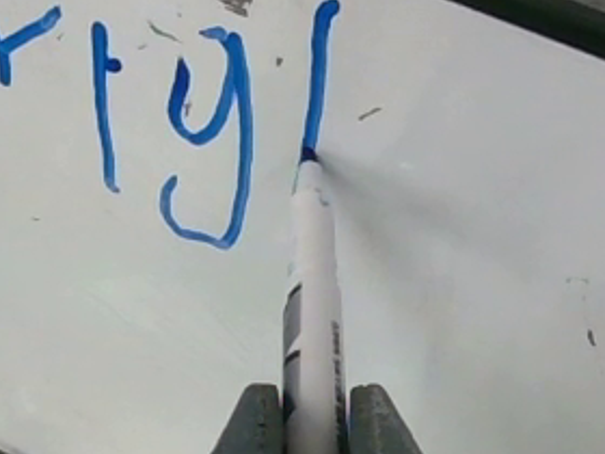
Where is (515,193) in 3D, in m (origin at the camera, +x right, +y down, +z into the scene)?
(0.039, -0.006, 0.168)

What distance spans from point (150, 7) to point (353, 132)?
0.143ft

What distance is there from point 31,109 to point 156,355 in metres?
0.072

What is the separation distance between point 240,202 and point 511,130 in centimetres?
6.1

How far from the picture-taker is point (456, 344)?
0.196 meters

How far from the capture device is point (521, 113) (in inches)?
6.22

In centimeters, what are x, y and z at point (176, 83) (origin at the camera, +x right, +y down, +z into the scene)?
(-2.4, -2.7, 18.3)

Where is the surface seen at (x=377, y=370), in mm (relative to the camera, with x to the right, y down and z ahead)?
(17, 33, 210)

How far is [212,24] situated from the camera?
172 mm

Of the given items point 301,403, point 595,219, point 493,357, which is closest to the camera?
point 301,403

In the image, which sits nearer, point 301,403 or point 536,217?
point 301,403

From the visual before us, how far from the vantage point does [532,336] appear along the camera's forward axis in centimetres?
18.6

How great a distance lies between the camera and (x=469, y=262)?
18.2 cm

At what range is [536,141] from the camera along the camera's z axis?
6.30 inches

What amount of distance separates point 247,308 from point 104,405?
72 mm

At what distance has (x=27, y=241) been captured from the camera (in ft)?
0.758

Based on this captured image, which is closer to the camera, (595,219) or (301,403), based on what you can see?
(301,403)

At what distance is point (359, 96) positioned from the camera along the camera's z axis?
0.169 metres

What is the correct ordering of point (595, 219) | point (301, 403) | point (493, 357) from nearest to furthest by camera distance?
point (301, 403) < point (595, 219) < point (493, 357)

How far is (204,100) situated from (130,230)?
44mm

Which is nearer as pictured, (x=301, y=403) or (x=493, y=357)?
(x=301, y=403)

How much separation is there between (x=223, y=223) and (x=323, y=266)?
0.047 metres

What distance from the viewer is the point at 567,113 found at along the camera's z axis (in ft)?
0.508
